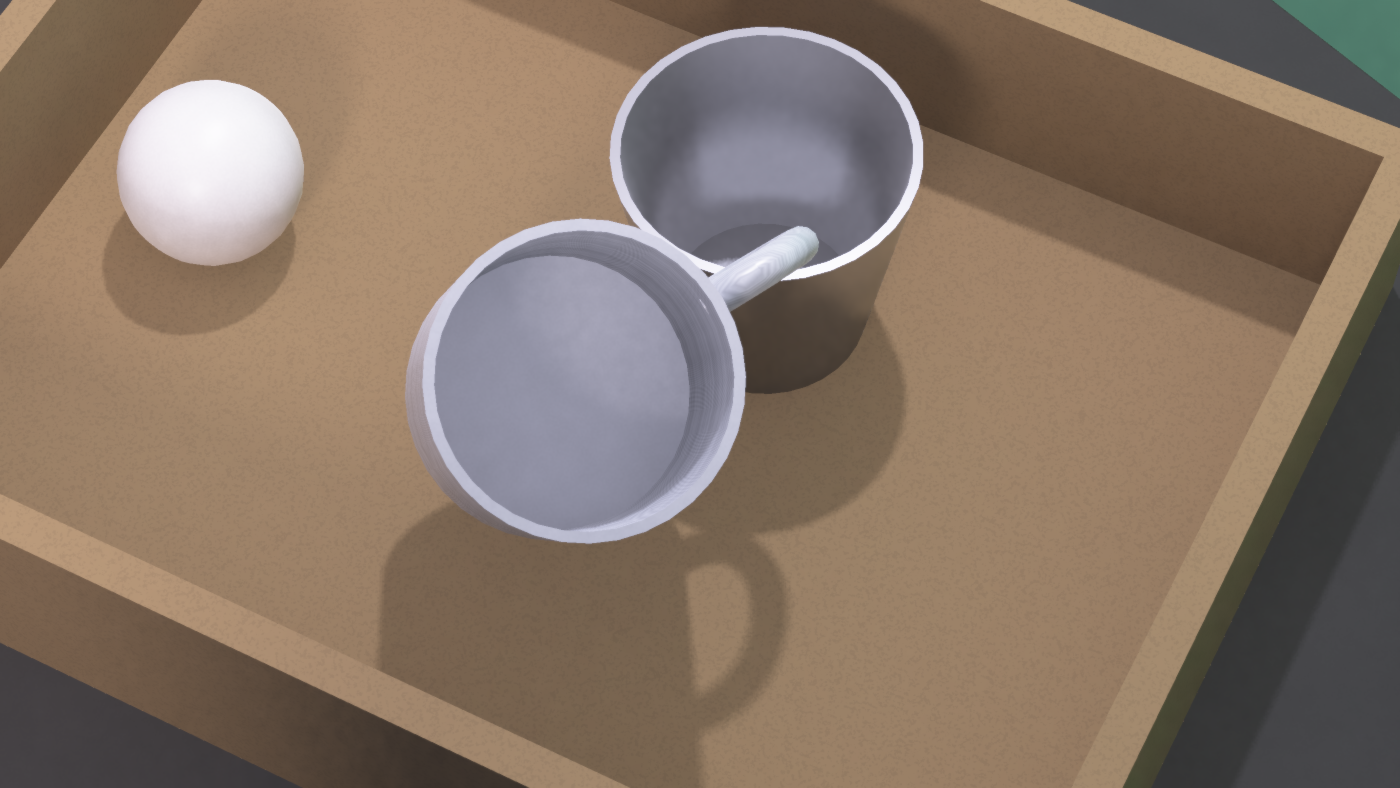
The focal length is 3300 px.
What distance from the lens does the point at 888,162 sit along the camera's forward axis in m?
0.972

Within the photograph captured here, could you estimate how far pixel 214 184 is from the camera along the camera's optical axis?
98.3cm

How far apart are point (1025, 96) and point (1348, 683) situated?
20.6cm

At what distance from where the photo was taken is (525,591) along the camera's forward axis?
965 millimetres

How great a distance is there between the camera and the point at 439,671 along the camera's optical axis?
95.1cm

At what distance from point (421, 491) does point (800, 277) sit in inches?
5.51

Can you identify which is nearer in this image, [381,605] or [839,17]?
[381,605]

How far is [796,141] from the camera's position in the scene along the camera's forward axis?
100.0 cm

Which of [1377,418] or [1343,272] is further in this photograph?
[1377,418]

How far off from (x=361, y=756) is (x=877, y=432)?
19.6cm

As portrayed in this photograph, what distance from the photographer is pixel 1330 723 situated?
0.943 m

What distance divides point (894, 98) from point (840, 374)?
3.66 inches

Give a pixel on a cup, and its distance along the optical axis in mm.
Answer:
(769, 170), 1011 mm

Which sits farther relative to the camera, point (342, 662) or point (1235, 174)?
point (1235, 174)

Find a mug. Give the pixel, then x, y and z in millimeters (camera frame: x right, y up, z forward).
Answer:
[585,378], at (-32, 4, 932)

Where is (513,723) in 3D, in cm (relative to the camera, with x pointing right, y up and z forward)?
(-5.3, -9.4, 94.2)

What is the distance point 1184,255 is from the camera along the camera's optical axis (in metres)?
1.026

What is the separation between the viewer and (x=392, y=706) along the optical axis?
0.865 metres

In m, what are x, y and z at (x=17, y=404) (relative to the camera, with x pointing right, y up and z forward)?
(-0.207, -0.003, 1.000)
